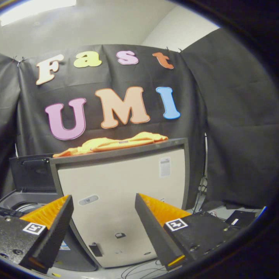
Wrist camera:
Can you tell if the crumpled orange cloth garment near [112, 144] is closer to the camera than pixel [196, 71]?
yep
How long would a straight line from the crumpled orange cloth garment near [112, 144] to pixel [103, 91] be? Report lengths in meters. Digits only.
0.610
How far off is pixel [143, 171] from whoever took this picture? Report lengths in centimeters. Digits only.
31.9
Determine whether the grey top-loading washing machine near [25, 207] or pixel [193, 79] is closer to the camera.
grey top-loading washing machine near [25, 207]
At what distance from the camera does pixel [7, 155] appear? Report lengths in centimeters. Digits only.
45.6
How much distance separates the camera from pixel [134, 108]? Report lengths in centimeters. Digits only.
83.5
